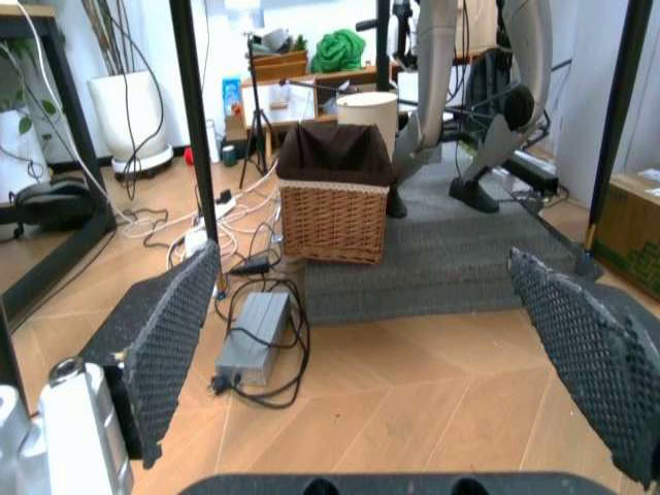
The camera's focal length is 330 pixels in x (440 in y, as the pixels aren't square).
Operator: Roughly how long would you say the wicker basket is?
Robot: 29.1 centimeters.
